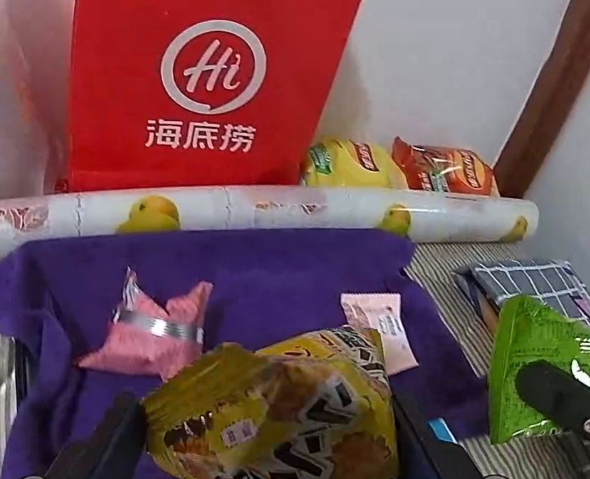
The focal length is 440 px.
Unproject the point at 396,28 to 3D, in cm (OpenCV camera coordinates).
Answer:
(13.3, -27.3, 50.9)

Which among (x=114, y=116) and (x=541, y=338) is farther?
(x=114, y=116)

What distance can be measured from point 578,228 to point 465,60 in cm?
33.9

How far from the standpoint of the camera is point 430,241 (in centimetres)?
52.0

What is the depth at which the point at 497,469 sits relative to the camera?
0.984ft

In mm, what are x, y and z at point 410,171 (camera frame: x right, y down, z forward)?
(157, -94, 581)

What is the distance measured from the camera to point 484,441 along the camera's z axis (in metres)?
0.32

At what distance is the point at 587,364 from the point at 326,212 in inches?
11.16

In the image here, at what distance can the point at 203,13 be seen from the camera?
296mm

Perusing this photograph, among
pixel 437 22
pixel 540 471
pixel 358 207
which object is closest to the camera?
pixel 540 471

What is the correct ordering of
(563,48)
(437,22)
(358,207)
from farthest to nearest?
(563,48)
(437,22)
(358,207)

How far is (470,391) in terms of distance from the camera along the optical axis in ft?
1.02

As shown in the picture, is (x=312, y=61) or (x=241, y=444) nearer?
(x=241, y=444)

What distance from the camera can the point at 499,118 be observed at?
68.3 cm

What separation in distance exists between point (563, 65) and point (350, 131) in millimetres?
408

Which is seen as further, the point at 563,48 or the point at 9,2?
the point at 563,48

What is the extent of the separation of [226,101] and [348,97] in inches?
9.68

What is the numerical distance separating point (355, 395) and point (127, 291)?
0.741 feet

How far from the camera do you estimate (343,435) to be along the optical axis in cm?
8.2

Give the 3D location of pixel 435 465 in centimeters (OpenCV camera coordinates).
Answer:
(2.8, 4.3, 7.4)

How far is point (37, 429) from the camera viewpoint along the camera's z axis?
0.20m

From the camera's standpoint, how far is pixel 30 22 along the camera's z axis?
13.25 inches

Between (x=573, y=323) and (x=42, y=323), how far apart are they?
30.6cm
